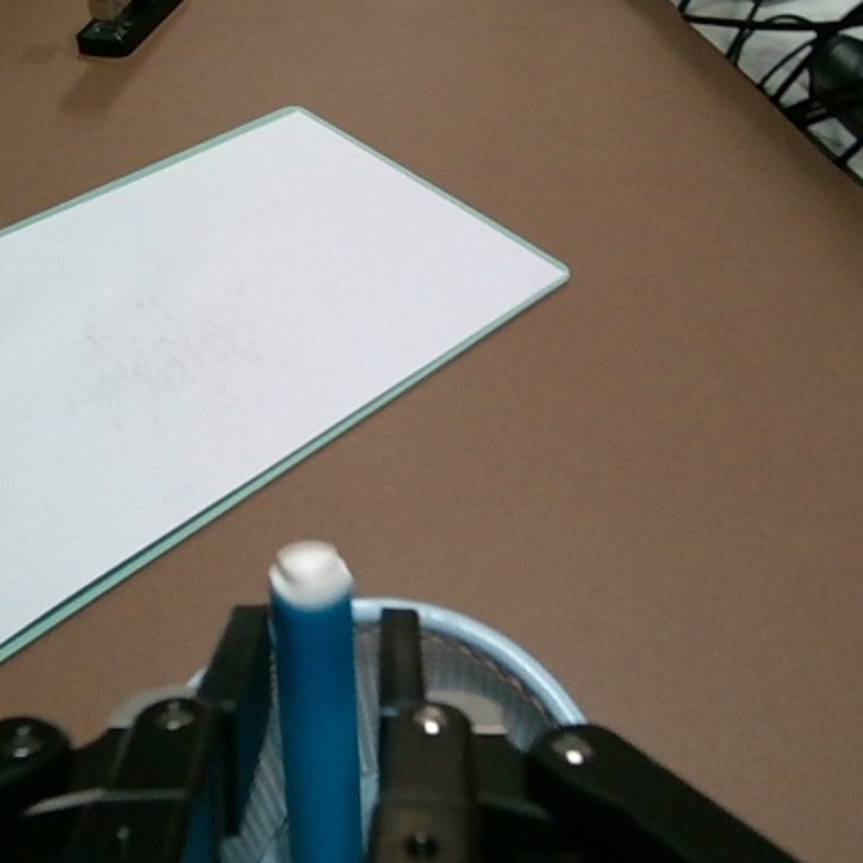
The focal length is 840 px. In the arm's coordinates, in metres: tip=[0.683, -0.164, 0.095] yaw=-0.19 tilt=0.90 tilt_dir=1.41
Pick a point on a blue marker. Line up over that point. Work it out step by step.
Blue marker: at (321, 718)
Spot straight below the gripper: (329, 660)
Error right in the image ≈ 0.001 m
Error up in the image ≈ -0.020 m
Image right, in the arm's axes = (cos(yaw), sin(yaw)) = (cos(-0.19), sin(-0.19)) = (0.982, -0.189)
Image up, in the arm's axes = (-sin(yaw), cos(yaw)) = (0.189, 0.982)
Move = error right × image right + error up × image up = 0.001 × (0.982, -0.189) + (-0.020) × (0.189, 0.982) = (-0.003, -0.020) m
Target = tip + move = (0.683, -0.164) + (-0.003, -0.020) = (0.680, -0.184) m
Distance to move = √((-0.003)² + (-0.020)²) = 0.02022 m
Lined up to begin with (within 0.02 m)? 0.02022 ≥ 0.02, so no
